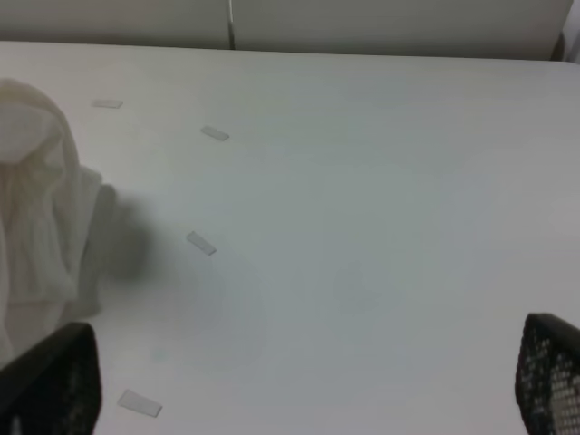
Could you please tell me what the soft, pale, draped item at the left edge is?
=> A piece of cloth
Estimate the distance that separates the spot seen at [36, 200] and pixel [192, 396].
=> 15.1 centimetres
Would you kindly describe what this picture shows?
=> A mostly bare white tabletop with a few small grey tape-like marks, a pale bunched fabric at the left, and dark gripper fingertips at the lower corners.
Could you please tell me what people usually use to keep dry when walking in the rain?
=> An umbrella
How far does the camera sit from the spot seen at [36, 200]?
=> 33.3 centimetres
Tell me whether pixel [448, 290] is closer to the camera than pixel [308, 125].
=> yes
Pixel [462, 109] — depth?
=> 57.3 centimetres
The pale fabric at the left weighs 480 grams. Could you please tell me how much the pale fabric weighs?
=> The pale fabric weighs 480 grams.
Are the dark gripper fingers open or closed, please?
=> Wide open
